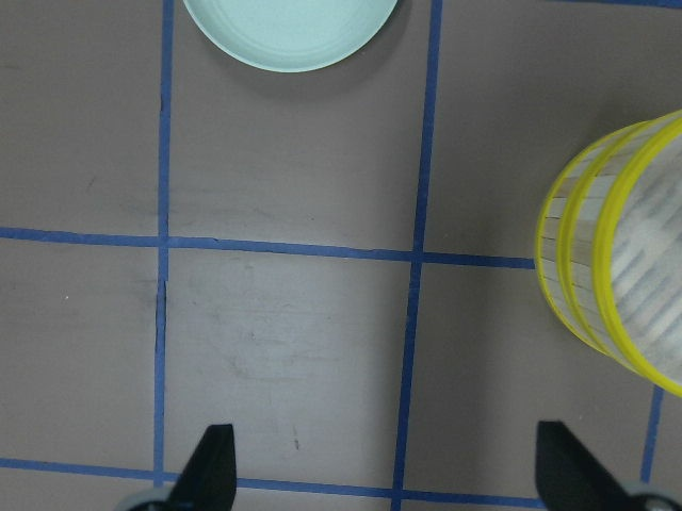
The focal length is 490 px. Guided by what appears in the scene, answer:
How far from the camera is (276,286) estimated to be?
18.50 inches

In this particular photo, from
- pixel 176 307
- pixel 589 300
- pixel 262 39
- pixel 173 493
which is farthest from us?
pixel 176 307

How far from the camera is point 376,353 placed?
474mm

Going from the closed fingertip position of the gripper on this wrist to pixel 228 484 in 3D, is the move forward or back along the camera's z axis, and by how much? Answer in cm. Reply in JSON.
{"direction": "back", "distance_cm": 2.1}

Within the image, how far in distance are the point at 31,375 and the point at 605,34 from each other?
0.63m

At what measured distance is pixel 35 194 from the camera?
0.47m

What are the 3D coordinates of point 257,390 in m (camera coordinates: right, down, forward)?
(-0.086, 0.133, 0.482)

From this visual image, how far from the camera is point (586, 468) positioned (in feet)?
0.39

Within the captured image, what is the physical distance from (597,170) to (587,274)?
83 mm

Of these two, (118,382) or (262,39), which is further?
(118,382)

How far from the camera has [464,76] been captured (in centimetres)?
44.2

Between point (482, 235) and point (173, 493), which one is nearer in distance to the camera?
point (173, 493)

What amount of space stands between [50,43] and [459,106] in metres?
0.38

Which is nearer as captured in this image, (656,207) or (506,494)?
(656,207)

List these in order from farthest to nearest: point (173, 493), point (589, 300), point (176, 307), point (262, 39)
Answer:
point (176, 307), point (262, 39), point (589, 300), point (173, 493)

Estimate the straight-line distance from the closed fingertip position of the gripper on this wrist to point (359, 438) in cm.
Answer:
34.6

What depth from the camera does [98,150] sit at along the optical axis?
0.46 metres

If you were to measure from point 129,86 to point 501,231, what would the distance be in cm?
36.8

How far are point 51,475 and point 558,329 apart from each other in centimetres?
52.6

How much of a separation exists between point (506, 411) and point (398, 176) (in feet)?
0.82

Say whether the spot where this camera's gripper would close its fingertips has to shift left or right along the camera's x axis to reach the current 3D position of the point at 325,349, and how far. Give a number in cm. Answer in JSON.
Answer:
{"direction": "left", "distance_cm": 3.1}

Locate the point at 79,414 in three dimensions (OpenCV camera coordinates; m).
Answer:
(-0.266, 0.160, 0.491)

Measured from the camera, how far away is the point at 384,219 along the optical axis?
1.507 ft

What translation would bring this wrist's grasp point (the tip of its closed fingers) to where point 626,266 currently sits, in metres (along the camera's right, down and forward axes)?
(0.199, -0.049, 0.210)

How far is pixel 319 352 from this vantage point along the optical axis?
47.6cm

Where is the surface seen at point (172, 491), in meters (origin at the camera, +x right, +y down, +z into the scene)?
(-0.040, 0.055, 0.113)

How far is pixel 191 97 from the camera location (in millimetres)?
452
